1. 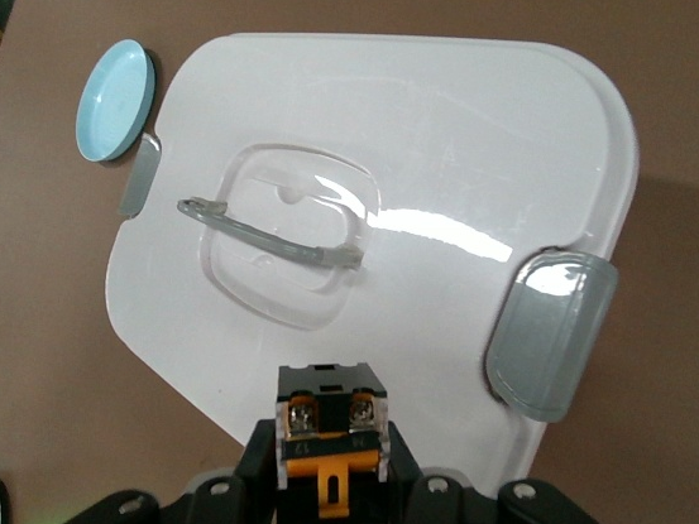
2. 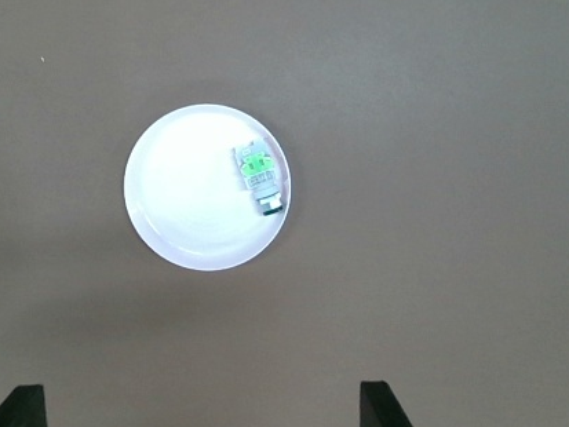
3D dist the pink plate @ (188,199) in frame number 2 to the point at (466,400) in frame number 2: 40.5 cm
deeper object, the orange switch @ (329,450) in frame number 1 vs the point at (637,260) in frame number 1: the point at (637,260) in frame number 1
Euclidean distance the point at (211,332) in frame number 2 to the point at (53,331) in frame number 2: 18.7 cm
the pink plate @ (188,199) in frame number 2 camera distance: 59.4 cm
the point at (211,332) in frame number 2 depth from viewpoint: 62.3 cm
